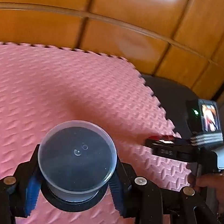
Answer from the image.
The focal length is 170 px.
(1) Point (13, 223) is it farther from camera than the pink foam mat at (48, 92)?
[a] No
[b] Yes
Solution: a
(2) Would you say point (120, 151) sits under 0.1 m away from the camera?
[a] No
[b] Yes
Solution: a
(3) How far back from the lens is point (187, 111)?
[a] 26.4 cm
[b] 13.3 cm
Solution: a
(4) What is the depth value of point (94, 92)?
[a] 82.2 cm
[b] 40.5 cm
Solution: b
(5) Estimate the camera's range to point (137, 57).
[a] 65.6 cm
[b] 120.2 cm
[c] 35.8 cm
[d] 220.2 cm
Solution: a
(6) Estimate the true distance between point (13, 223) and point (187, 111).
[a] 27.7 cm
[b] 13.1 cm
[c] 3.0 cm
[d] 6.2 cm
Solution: a
